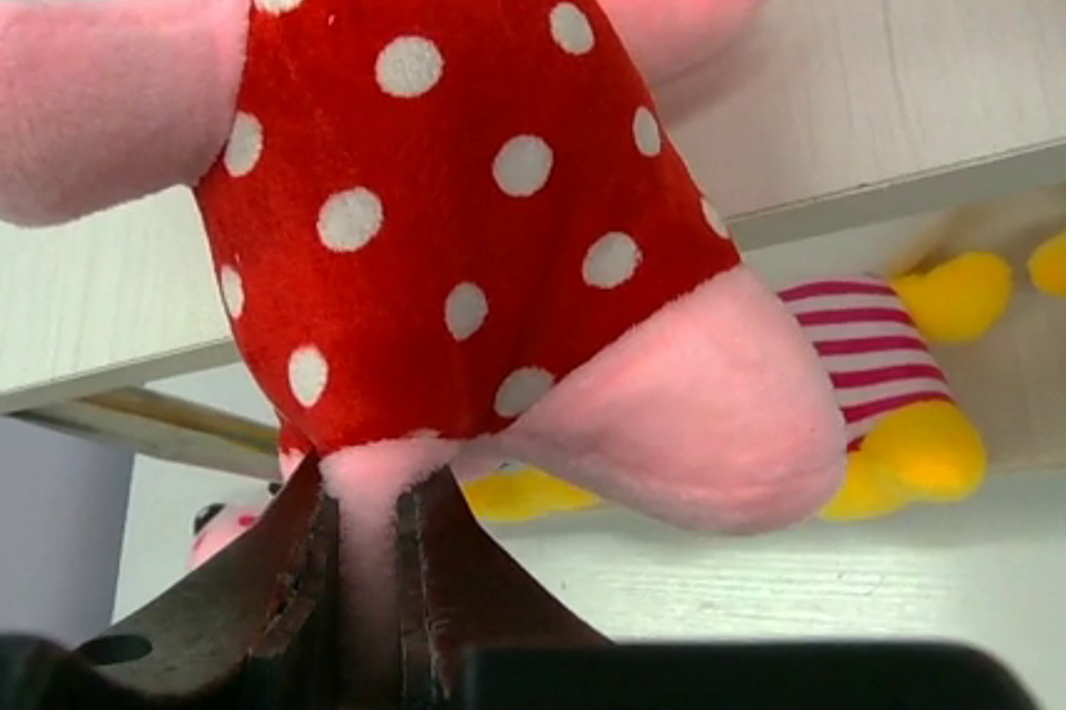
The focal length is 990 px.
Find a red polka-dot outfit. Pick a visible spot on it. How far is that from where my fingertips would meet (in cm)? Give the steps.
Where the fingertips would meet: pixel (378, 465), depth ≈ 14.9 cm
Red polka-dot outfit: pixel (449, 200), depth ≈ 12.0 cm
Ahead = object depth − fingertip depth = 12.0 − 14.9 = -2.9 cm
Right of the fingertips ≈ 1.0 cm
Down from the fingertips ≈ -3.6 cm
Distance = √(ahead² + right² + down²) = √((-2.9)² + 1.0² + (-3.6)²) = 4.7 cm
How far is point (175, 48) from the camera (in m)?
0.119
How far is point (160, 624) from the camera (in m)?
0.082
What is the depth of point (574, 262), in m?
0.129
